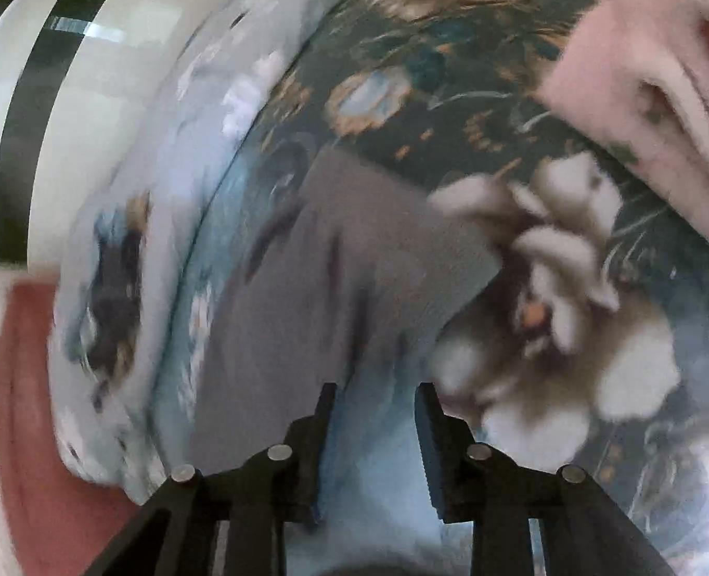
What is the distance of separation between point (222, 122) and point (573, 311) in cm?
41.5

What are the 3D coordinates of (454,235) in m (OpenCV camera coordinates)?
(0.055, -0.030, 0.172)

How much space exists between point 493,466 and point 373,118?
23.8 cm

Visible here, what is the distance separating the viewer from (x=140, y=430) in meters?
0.57

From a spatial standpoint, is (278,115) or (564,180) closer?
(564,180)

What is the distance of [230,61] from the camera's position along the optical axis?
1.053 ft

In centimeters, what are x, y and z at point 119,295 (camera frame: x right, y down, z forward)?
(-42.4, 0.5, 46.4)

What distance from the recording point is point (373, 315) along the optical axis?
0.659 feet

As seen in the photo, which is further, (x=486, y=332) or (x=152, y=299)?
(x=152, y=299)

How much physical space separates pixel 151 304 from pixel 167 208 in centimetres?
15.4

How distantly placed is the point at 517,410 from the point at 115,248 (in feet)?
2.14

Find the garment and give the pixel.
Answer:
(335, 276)

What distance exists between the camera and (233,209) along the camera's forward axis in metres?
0.35

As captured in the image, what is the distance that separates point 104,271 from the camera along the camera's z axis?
0.48m

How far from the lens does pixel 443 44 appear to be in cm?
18.5

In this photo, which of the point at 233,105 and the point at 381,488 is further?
the point at 233,105

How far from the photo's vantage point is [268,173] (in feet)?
1.02

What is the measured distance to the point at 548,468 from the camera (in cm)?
12.1
